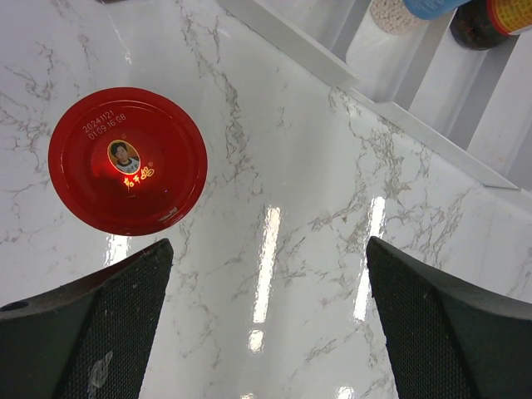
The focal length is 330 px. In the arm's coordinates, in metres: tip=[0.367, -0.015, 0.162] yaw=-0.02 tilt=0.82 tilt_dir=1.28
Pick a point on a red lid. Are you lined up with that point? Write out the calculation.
Red lid: pixel (128, 154)
Going straight down, the gripper lands at: (221, 205)
Offset right in the image ≈ -0.059 m
Offset up in the image ≈ 0.039 m
Image right, in the arm's axes = (cos(yaw), sin(yaw)) = (cos(-0.02), sin(-0.02)) = (1.000, -0.020)
Image up, in the arm's axes = (-sin(yaw), cos(yaw)) = (0.020, 1.000)
Move = offset right * image right + offset up * image up = -0.059 * (1.000, -0.020) + 0.039 * (0.020, 1.000) = (-0.058, 0.040) m
Target = tip + move = (0.367, -0.015) + (-0.058, 0.040) = (0.309, 0.025) m
Distance to move = sqrt((-0.058)^2 + 0.040^2) = 0.070 m
Lined up (within 0.02 m)? 0.070 >= 0.02, so no
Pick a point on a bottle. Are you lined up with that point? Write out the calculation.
Bottle: pixel (483, 24)
Going straight down, the gripper lands at: (221, 205)
Offset right in the image ≈ 0.239 m
Offset up in the image ≈ 0.167 m
Image right, in the arm's axes = (cos(yaw), sin(yaw)) = (cos(-0.02), sin(-0.02)) = (1.000, -0.020)
Image up, in the arm's axes = (-sin(yaw), cos(yaw)) = (0.020, 1.000)
Move = offset right * image right + offset up * image up = 0.239 * (1.000, -0.020) + 0.167 * (0.020, 1.000) = (0.242, 0.162) m
Target = tip + move = (0.367, -0.015) + (0.242, 0.162) = (0.609, 0.147) m
Distance to move = sqrt(0.242^2 + 0.162^2) = 0.291 m
Lined up (within 0.02 m)? 0.291 >= 0.02, so no
